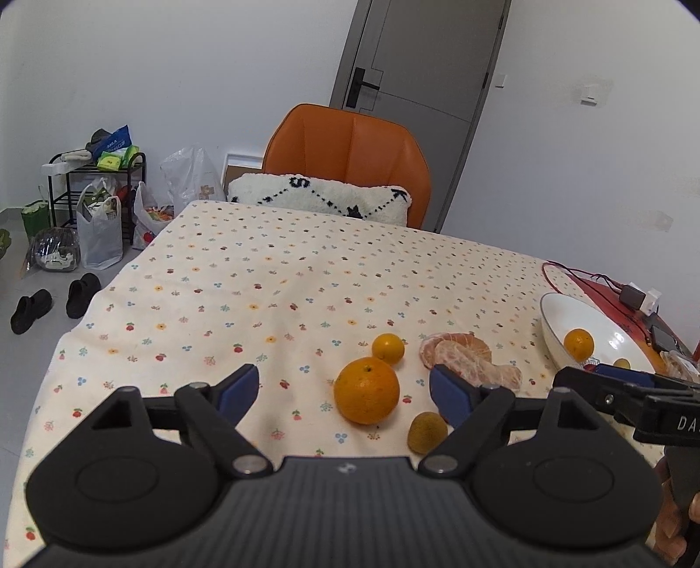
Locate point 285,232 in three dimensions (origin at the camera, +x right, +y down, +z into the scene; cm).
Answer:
(-7.6, -7.5, 40.5)

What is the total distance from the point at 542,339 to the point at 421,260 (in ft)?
0.63

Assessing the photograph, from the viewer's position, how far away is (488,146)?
1.59 metres

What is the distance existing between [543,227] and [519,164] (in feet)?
1.25

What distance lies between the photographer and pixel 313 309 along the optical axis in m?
0.28

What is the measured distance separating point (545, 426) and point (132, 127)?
6.768ft

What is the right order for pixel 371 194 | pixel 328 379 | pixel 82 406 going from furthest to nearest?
pixel 371 194
pixel 328 379
pixel 82 406

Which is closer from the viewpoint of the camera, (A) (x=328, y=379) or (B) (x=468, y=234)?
(A) (x=328, y=379)

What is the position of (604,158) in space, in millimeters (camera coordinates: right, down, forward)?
(968, -498, 849)

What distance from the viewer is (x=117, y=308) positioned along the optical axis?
21.5 centimetres

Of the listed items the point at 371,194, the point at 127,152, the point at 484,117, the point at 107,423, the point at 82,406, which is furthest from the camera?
the point at 484,117

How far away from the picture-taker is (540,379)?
0.893 feet

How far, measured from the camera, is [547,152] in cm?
115.3

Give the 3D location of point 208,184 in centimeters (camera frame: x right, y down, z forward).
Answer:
(-69.1, -54.3, 147.2)

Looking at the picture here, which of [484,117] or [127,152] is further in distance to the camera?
[484,117]

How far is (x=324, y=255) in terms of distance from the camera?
375 millimetres

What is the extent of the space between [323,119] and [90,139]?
160.3 centimetres

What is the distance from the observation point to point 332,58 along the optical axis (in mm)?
1398

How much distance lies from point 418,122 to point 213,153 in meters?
1.17

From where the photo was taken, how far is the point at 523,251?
1319mm

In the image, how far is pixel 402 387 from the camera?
23.1cm

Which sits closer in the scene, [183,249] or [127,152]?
[183,249]

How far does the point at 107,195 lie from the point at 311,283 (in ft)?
5.05
